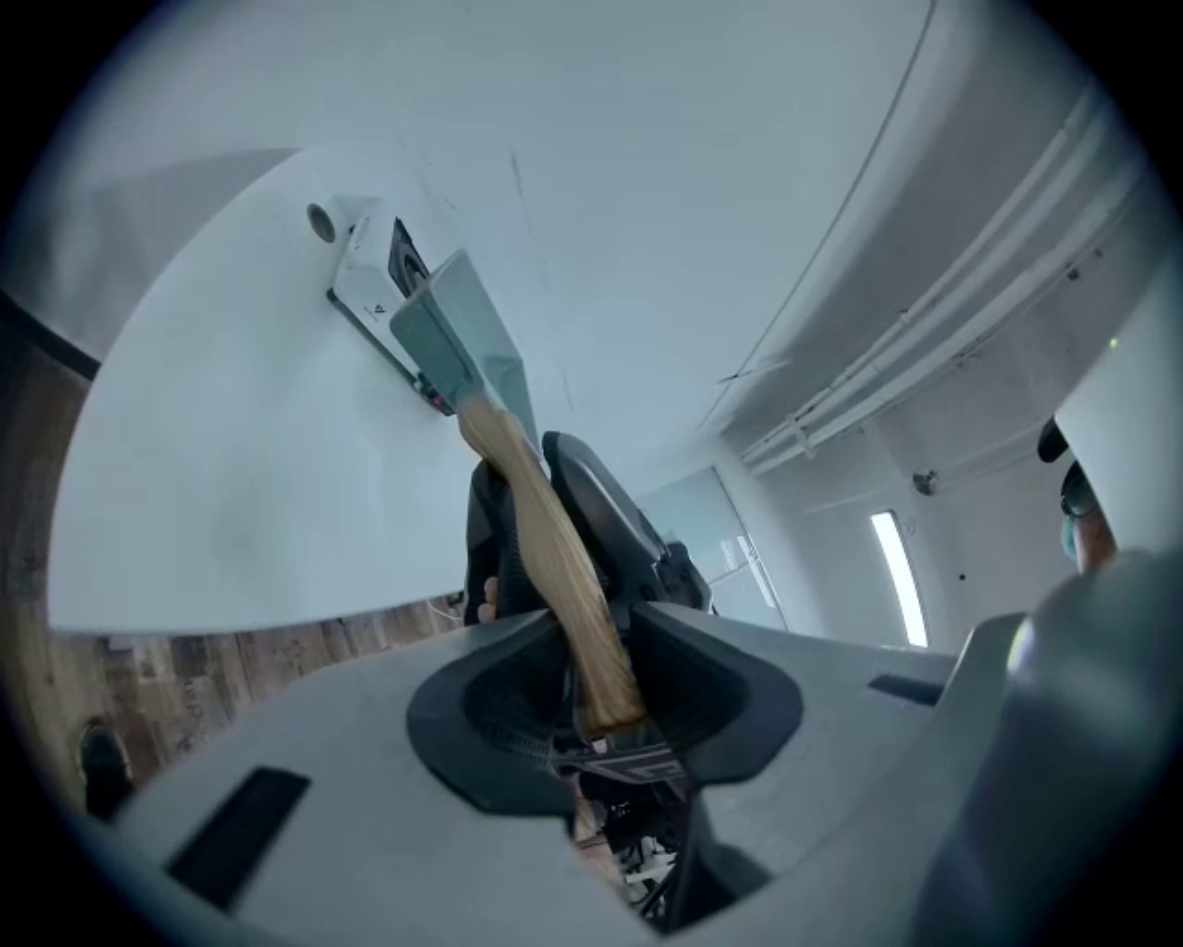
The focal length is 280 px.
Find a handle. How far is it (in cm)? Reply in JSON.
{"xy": [561, 570], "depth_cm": 10.2}
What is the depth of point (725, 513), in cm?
282.7
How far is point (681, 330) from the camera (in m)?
1.030
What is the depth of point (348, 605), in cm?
18.1
